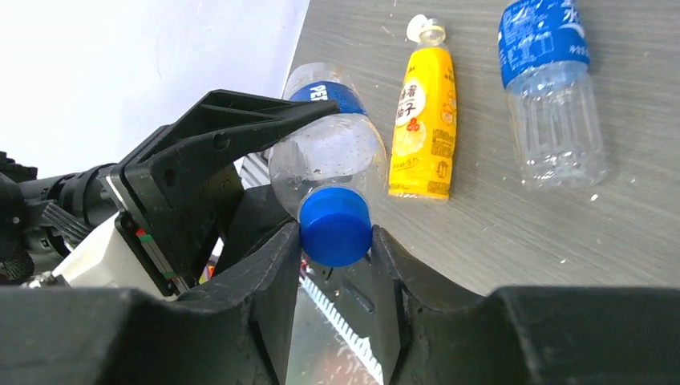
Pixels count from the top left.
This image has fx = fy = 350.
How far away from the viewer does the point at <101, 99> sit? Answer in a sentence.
The distance between the camera and the point at <101, 99> comes out to 611 millimeters.

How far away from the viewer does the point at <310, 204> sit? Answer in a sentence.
The distance between the camera and the point at <310, 204> comes out to 148 millimeters.

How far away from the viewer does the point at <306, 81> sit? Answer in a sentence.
The distance between the camera and the point at <306, 81> comes out to 256 millimeters.

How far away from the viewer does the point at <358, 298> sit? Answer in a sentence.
The distance between the camera and the point at <358, 298> comes out to 503 millimeters.

